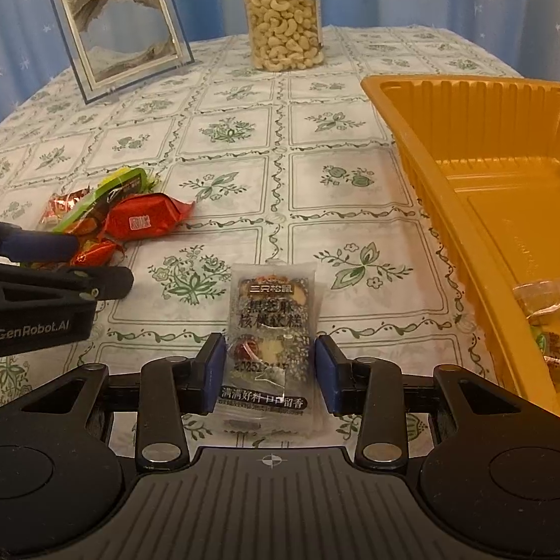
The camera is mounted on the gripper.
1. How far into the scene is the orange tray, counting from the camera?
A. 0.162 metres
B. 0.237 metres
B
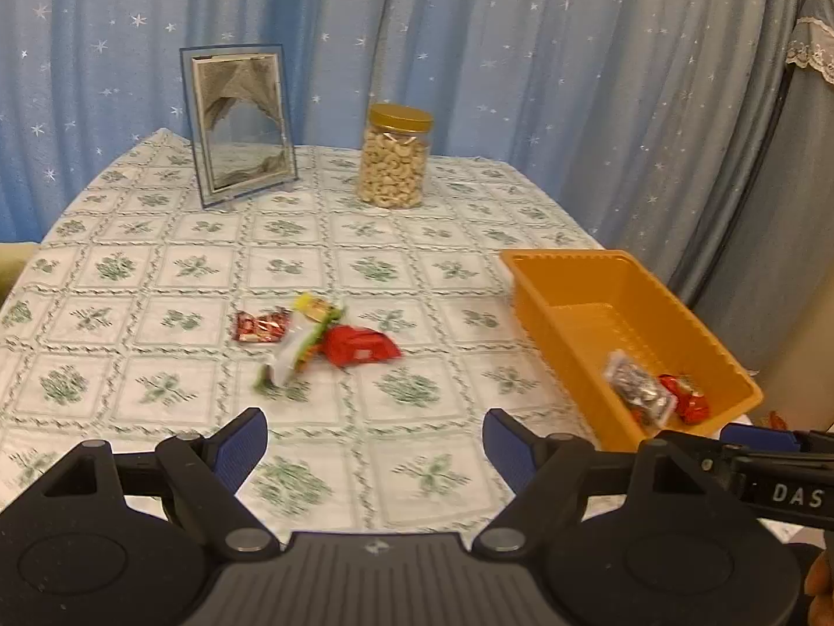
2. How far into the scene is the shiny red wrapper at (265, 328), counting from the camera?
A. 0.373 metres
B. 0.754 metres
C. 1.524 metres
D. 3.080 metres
A
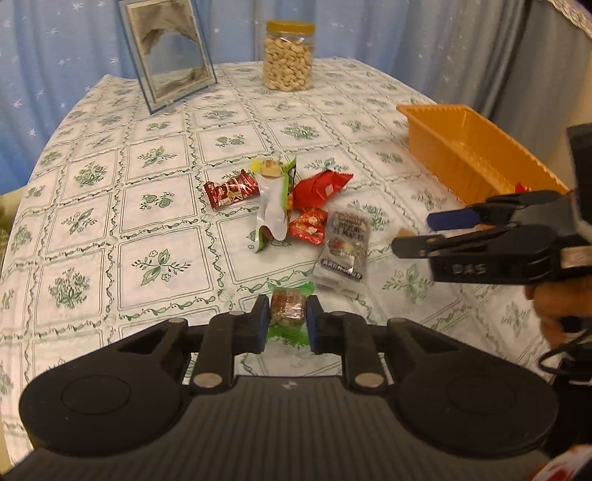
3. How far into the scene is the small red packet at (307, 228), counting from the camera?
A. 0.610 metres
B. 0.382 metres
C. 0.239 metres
C
